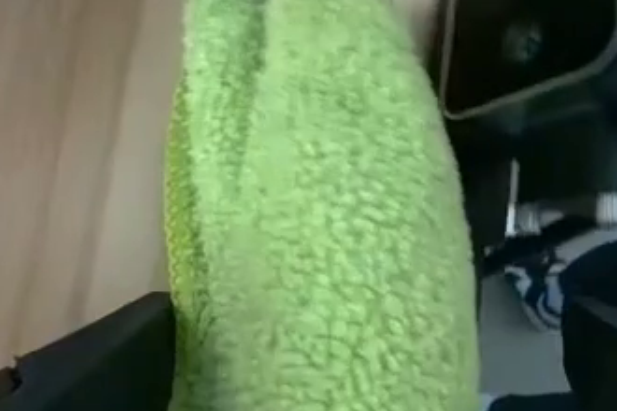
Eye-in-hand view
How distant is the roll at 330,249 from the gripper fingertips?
0.028 m in a straight line.
